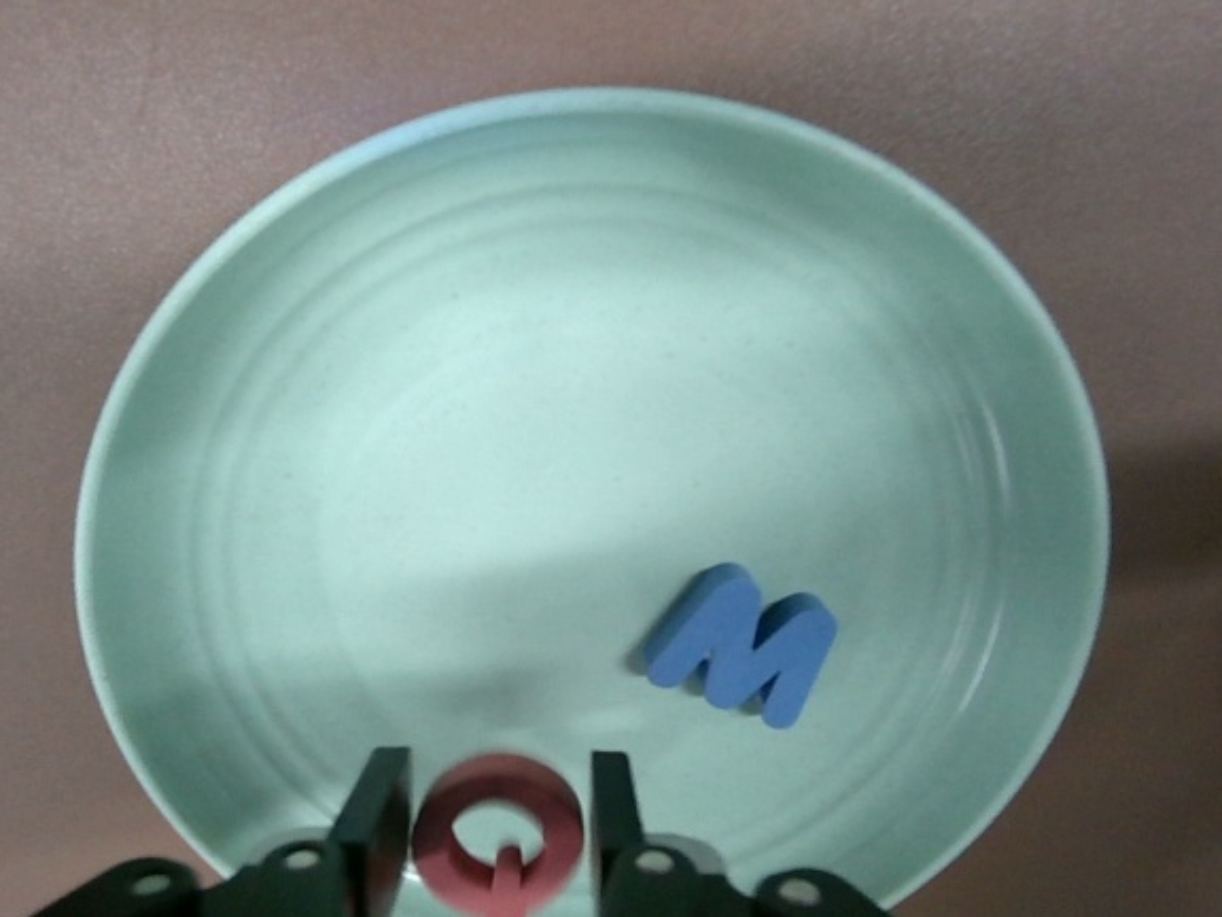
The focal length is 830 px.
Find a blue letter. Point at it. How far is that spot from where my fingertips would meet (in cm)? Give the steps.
Where the fingertips would meet: at (498, 821), depth: about 16.4 cm
Blue letter: at (771, 659), depth: about 18.2 cm
Forward = object depth - fingertip depth = 18.2 - 16.4 = 1.8 cm
Right of the fingertips: about 5.9 cm
Down from the fingertips: about -2.9 cm
Straight-line distance = sqrt(forward^2 + right^2 + down^2) = sqrt(1.8^2 + 5.9^2 + (-2.9)^2) = 6.8 cm
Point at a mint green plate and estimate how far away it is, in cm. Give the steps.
Location: (554, 353)
Edges: (87, 463), (1106, 513)
Size in pixels = sqrt((1106 - 87)^2 + (513 - 463)^2) = 1020 px
True size: about 18.5 cm
Depth = focal length * true size / size in pixels = 830 * 18.5 / 1020 = 15.1 cm
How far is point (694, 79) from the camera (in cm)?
14.9
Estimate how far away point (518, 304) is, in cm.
16.0
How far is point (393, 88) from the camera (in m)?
0.15
